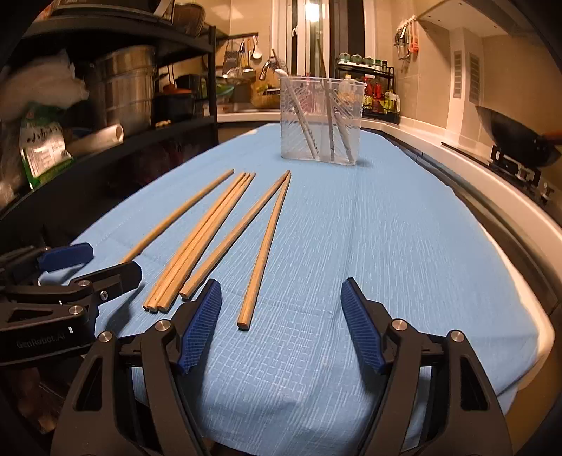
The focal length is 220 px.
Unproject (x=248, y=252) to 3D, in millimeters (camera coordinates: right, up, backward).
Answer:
(-24, -17, -159)

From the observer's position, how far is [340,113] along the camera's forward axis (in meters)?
0.324

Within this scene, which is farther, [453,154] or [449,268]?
[453,154]

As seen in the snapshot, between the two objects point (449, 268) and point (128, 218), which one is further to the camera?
point (128, 218)

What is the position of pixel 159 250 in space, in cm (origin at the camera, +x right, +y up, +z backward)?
(-10.0, -1.7, -15.8)

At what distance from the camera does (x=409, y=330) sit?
0.206 ft

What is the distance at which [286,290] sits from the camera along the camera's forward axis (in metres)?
0.129

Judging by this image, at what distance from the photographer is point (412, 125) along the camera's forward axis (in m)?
0.910

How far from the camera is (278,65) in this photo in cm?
102.4

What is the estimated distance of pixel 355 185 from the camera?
276mm

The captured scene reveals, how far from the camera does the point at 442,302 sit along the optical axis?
11.1 centimetres

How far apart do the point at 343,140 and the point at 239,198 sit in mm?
229

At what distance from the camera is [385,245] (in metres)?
0.166

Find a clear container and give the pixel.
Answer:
(321, 119)

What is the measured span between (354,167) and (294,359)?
330mm

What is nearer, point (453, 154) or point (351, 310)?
point (351, 310)

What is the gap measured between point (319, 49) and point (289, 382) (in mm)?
1800

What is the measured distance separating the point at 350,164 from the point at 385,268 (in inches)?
10.50
